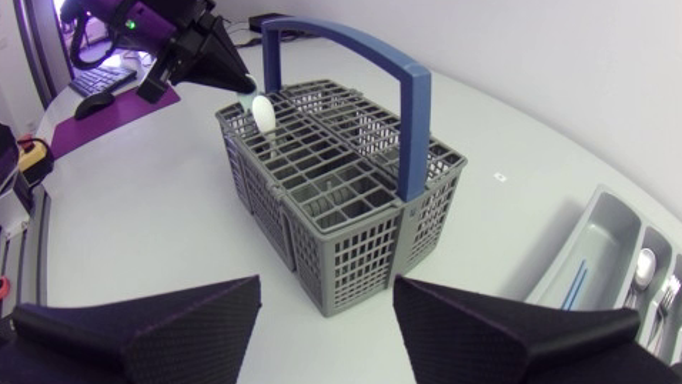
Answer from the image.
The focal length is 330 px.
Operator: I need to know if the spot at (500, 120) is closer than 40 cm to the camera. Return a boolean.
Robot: false
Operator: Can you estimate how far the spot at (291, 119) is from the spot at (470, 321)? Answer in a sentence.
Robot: I'd say 27.8 cm.
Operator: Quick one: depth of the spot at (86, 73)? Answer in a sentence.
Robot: That's 92.2 cm.
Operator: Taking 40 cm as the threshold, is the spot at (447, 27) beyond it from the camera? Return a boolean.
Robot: true
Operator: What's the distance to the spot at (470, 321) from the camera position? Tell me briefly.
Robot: Depth: 6.2 cm.
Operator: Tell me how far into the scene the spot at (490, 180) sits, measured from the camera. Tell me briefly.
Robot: About 42.8 cm from the camera.
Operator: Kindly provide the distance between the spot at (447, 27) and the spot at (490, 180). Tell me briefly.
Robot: roughly 45.1 cm
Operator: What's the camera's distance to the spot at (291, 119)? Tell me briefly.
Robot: 31.1 cm from the camera.
